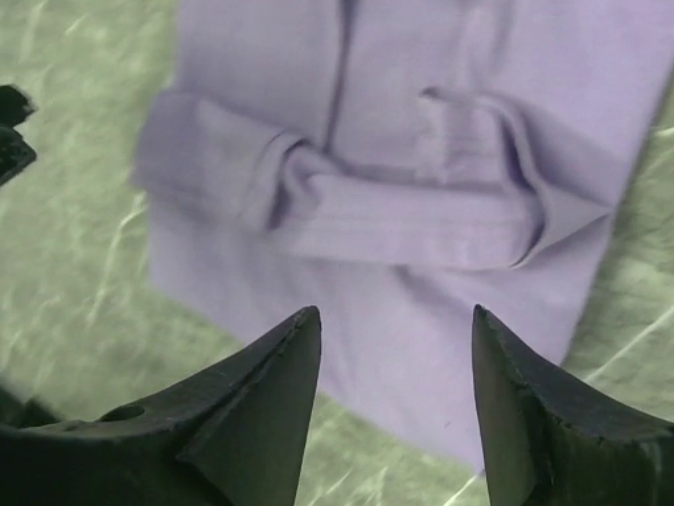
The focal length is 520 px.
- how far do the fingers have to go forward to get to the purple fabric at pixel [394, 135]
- 12.7 centimetres
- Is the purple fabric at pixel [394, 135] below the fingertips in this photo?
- no
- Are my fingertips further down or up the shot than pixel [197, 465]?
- up
